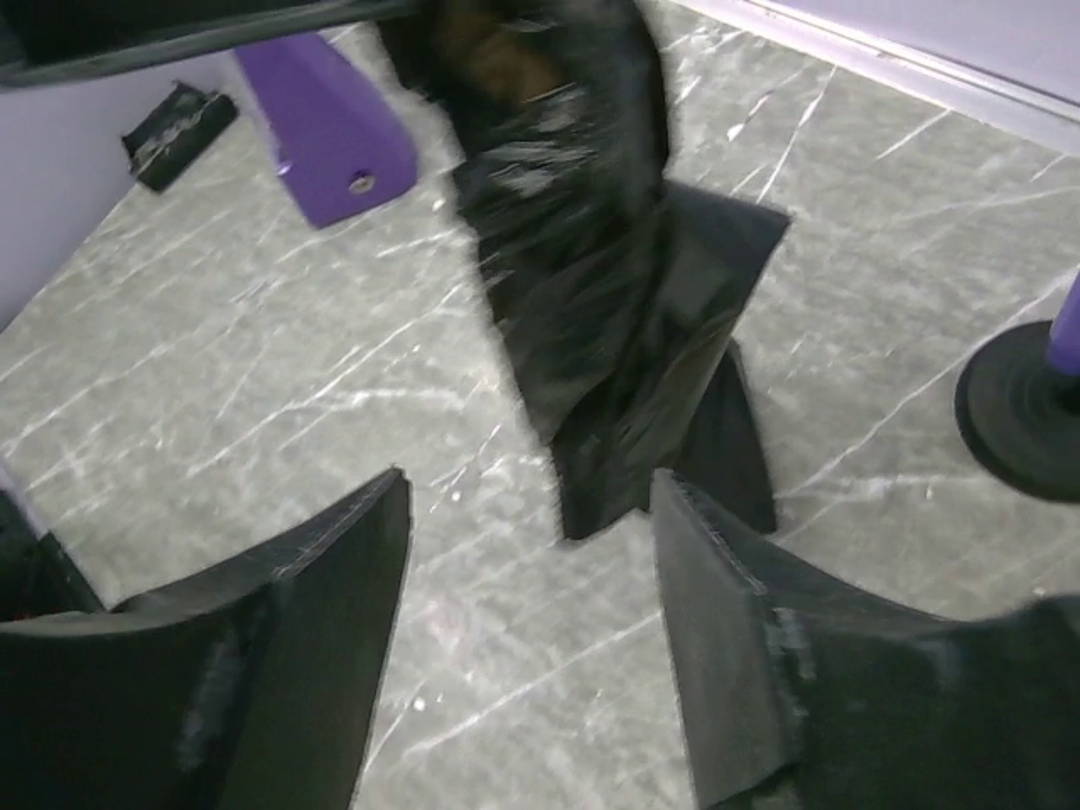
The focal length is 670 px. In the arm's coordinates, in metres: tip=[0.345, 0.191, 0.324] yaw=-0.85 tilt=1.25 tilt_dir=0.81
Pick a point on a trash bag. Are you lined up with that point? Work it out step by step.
Trash bag: at (620, 270)
Going straight down, the gripper lands at: (669, 594)
Error right in the image ≈ 0.025 m (as if seen from straight overhead; perspective puts the point's pixel left of the landing spot)
Error up in the image ≈ 0.041 m
Image right, in the arm's axes = (cos(yaw), sin(yaw)) = (cos(-0.85), sin(-0.85)) = (0.660, -0.751)
Image up, in the arm's axes = (-sin(yaw), cos(yaw)) = (0.751, 0.660)
Move = error right × image right + error up × image up = 0.025 × (0.660, -0.751) + 0.041 × (0.751, 0.660) = (0.047, 0.008) m
New position = tip + move = (0.345, 0.191) + (0.047, 0.008) = (0.392, 0.199) m
Length of the move = √(0.047² + 0.008²) = 0.048 m
Lined up (within 0.02 m)? 0.048 ≥ 0.02, so no
